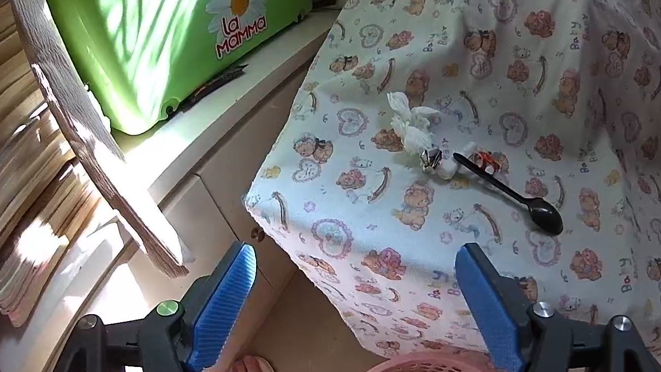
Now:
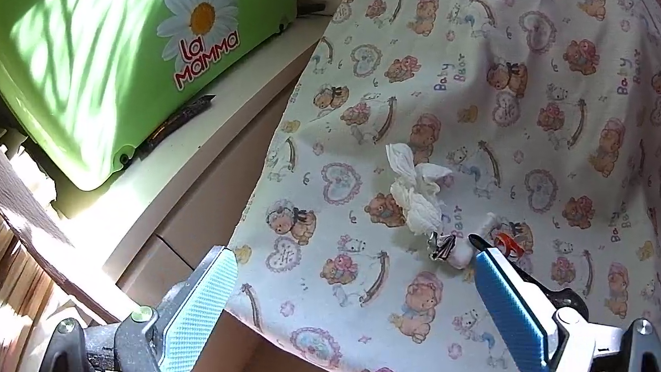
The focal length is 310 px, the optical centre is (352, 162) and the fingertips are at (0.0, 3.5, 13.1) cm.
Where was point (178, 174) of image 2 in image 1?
[218, 120]
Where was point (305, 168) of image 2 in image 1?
[324, 111]
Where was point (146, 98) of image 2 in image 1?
[193, 61]
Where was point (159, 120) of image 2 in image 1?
[201, 81]
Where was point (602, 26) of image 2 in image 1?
out of view
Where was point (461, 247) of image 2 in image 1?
[447, 162]
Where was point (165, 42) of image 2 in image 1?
[211, 18]
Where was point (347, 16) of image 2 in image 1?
[356, 4]
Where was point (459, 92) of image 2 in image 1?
[442, 53]
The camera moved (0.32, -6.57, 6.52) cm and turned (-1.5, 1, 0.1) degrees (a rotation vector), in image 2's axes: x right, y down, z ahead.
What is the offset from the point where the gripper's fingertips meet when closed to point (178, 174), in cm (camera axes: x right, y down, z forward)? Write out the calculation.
Same point in image 1: (218, 120)
Lens distortion: too large to triangulate
Estimated depth ≈ 24.8 cm
Right of the camera ≈ -15.7 cm
Down from the camera ≈ 1.0 cm
From the fingertips = (right, down, depth) - fingertips = (-15.7, 1.0, 24.8) - (0.0, 3.5, 13.1) = (-15.7, -2.5, 11.7) cm
Would the fingertips close on that exact spot? no
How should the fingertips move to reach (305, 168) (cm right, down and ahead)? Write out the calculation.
Same point in image 1: (324, 111)
Lens distortion: small
Corrected for the turn = (324, 111) rotated by (1.5, -1, -0.1) degrees = (318, 103)
Shift in y = 103 - 168 = -65 px
Pixels from centre = 103 - 162 = -59 px
Depth = (focal length × move down - pixels from centre × move ahead) / shift = (310 × (-6.57) - (-59) × 6.52) / (-65) = (-2036.7 - (-384.68)) / (-65) = -1652.02 / (-65) = 25.4 cm
Right of the camera ≈ -4.0 cm
Down from the camera ≈ 0.4 cm
From the fingertips = (right, down, depth) - fingertips = (-4.0, 0.4, 25.4) - (0.0, 3.5, 13.1) = (-4.0, -3.1, 12.3) cm
Would the fingertips close on that exact spot? no
